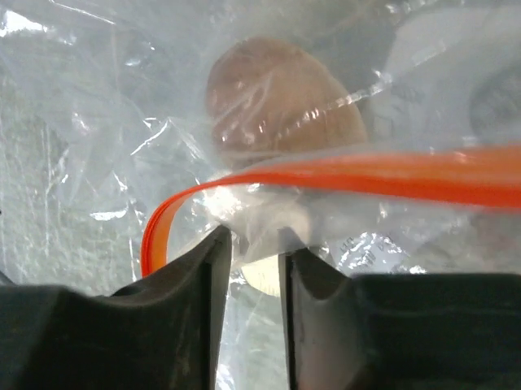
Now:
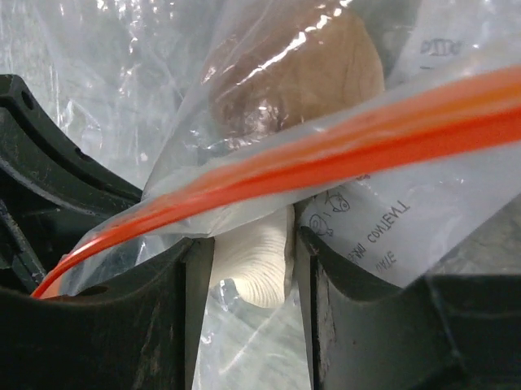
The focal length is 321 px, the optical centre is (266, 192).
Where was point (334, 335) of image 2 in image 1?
on the gripper
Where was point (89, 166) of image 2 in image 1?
moved
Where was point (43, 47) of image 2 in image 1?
[34, 114]
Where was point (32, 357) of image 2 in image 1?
on the gripper
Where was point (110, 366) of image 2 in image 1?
on the gripper
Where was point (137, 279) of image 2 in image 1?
on the gripper
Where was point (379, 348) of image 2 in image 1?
on the gripper
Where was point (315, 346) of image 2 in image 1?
on the gripper
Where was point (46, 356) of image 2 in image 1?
on the gripper
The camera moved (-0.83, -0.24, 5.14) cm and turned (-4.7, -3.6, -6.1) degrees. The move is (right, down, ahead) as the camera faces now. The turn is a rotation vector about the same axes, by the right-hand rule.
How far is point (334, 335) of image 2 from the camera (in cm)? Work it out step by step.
In image 1: it moves with the camera, so can't triangulate
Depth ~ 6.8 cm
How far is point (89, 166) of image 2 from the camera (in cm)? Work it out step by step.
In image 1: it moved, so can't triangulate
Depth ~ 15.1 cm
